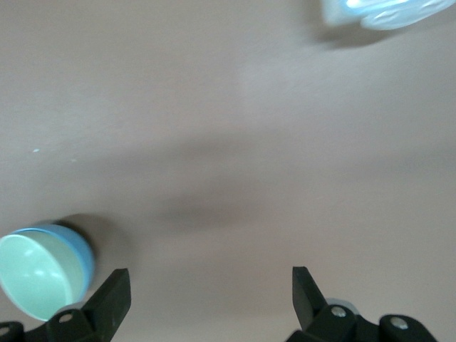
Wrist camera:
Relative to my fingers, the green bowl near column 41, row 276 is on my left.
The along-axis distance from the fingertips to the green bowl works out to 25 centimeters.
Pointing the TCP at the green bowl means moving it in the image down.
